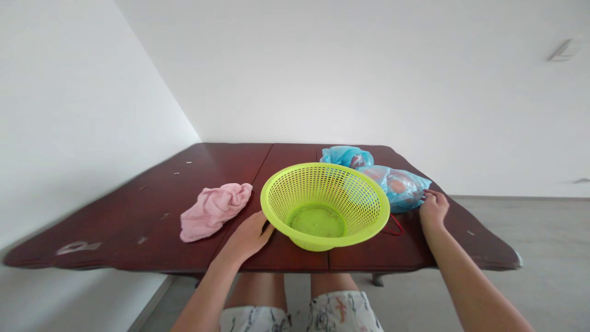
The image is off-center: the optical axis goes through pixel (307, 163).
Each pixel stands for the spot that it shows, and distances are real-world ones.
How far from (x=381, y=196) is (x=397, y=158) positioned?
713 millimetres

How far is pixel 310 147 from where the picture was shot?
94.0cm

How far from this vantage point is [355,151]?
63.3cm

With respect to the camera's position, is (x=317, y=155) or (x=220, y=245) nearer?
(x=220, y=245)

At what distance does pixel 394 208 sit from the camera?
497 mm

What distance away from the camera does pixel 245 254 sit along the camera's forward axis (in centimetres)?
33.2

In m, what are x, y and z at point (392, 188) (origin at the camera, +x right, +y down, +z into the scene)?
(0.294, 0.112, 0.493)

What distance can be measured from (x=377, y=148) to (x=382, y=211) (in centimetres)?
88.4

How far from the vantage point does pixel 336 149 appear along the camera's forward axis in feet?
2.349

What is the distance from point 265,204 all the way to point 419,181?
1.890 feet

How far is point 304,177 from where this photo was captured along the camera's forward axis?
16.63 inches

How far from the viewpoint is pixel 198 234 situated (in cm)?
38.4

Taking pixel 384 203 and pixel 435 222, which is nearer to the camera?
pixel 384 203

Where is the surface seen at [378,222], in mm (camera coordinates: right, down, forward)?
(117, 130, 236)

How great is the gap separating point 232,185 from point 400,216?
65.5 cm

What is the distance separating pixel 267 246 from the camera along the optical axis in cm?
40.0

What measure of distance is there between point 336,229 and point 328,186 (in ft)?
0.558

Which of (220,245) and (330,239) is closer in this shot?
(330,239)

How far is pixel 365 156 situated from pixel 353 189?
311 mm

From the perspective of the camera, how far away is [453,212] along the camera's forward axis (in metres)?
0.508

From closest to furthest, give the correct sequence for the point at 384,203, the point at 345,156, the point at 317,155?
the point at 384,203
the point at 345,156
the point at 317,155

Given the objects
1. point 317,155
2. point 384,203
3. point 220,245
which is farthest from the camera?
point 317,155

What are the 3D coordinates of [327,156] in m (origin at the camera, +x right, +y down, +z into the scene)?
(0.087, -0.039, 0.616)
